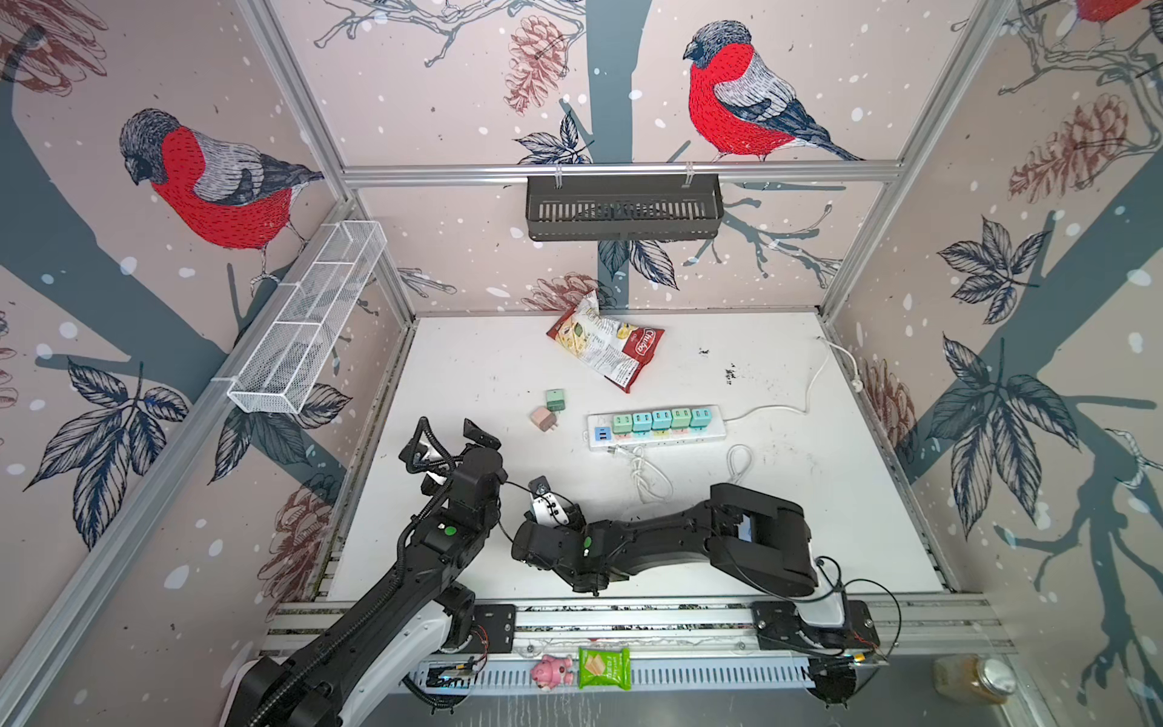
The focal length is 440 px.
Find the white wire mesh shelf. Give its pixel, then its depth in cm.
(280, 367), 72.5 cm
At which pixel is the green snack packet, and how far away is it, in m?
(596, 666), 0.700 m
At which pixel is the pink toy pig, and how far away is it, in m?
(550, 673), 0.688 m
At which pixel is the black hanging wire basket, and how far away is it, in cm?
(629, 207), 107.6 cm
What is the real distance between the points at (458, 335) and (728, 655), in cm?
94.3
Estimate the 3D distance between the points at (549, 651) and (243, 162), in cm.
95.4
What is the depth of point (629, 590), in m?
0.613
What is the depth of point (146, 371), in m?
0.564
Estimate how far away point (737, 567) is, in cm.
46.3
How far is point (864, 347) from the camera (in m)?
1.117
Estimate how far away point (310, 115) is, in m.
0.837
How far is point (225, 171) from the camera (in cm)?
68.6
